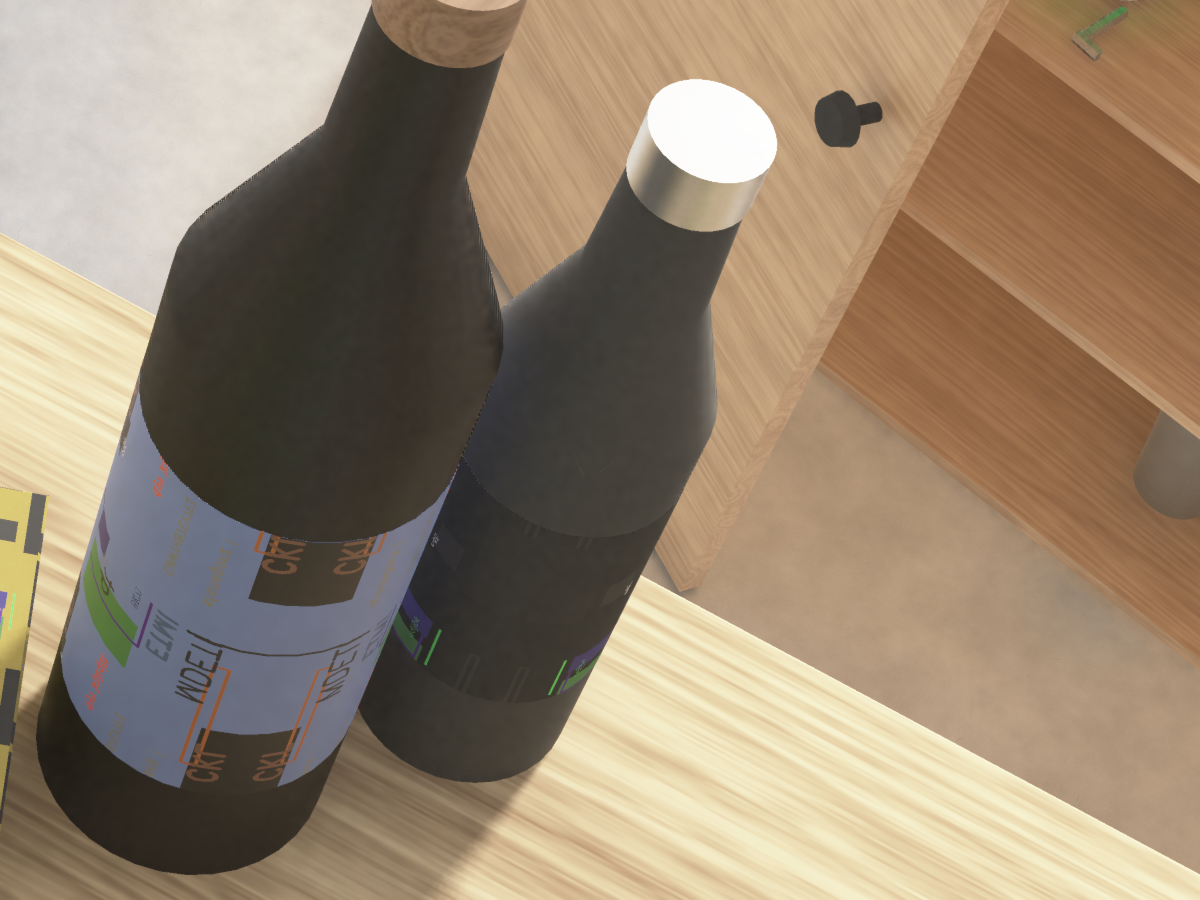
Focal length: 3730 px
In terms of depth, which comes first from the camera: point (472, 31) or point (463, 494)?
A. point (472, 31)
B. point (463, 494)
A.
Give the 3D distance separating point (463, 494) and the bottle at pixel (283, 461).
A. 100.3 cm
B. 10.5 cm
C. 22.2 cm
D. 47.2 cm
B.
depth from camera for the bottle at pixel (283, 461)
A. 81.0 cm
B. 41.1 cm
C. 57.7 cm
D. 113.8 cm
A.
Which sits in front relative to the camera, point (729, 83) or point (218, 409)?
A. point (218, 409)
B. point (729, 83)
A.
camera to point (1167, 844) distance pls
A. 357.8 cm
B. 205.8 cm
B.
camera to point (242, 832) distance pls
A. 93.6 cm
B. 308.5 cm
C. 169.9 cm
A.
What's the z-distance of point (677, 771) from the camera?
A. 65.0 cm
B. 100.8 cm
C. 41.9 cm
B.
